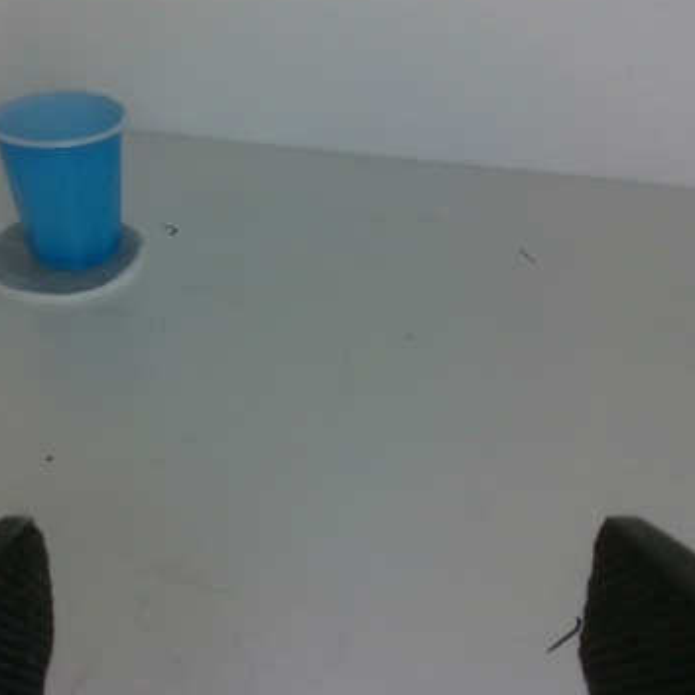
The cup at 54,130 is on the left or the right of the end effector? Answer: Left, no doubt.
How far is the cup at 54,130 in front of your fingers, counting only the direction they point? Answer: Close to 0.379 metres.
